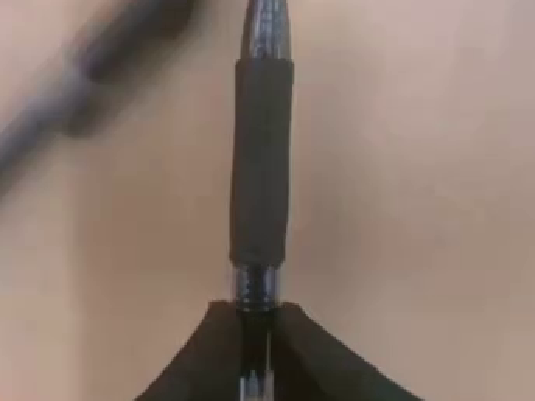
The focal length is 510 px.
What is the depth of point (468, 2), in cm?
10.3
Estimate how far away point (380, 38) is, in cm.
10.6
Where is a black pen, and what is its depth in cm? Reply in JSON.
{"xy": [151, 19], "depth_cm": 10.4}
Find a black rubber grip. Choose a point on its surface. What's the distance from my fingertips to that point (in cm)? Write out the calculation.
Where the fingertips would meet: at (258, 338), depth ≈ 10.9 cm
Black rubber grip: at (265, 75), depth ≈ 9.3 cm
Ahead = object depth − fingertip depth = 9.3 − 10.9 = -1.6 cm
Right of the fingertips ≈ 0.0 cm
Down from the fingertips ≈ -5.1 cm
Total distance = √(ahead² + right² + down²) = √((-1.6)² + 0.0² + (-5.1)²) = 5.3 cm
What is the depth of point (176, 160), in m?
0.12
